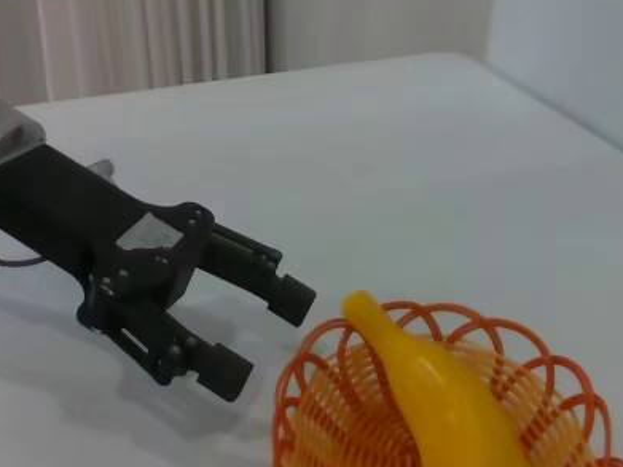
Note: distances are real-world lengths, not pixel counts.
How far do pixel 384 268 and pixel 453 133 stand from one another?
0.20 metres

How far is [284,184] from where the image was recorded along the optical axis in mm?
629

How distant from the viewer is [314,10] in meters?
1.62

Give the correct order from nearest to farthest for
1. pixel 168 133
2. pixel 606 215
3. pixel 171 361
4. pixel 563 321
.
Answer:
pixel 171 361, pixel 563 321, pixel 606 215, pixel 168 133

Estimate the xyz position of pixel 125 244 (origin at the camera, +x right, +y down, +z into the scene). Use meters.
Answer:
(-0.076, 0.005, 0.390)

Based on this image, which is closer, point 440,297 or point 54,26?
point 440,297

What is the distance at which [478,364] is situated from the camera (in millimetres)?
406

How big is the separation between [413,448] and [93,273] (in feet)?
0.48

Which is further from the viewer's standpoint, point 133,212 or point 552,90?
point 552,90

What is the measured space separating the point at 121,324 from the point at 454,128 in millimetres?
392

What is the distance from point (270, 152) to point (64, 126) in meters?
0.16

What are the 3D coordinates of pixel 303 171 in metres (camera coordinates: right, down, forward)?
(-0.005, -0.042, 0.647)

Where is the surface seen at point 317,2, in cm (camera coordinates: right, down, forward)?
(1.0, -37.7, 159.7)

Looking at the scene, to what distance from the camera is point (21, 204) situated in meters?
0.40

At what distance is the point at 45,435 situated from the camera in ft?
1.35

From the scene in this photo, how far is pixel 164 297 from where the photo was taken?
0.39 m

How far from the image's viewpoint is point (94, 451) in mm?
401

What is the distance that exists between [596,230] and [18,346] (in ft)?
1.09

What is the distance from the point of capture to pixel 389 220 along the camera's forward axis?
1.919 feet

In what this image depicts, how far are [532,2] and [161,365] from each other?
0.50 metres

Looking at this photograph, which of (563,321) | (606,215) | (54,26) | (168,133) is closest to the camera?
(563,321)

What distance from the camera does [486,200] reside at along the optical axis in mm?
609

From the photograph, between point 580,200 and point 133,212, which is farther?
point 580,200
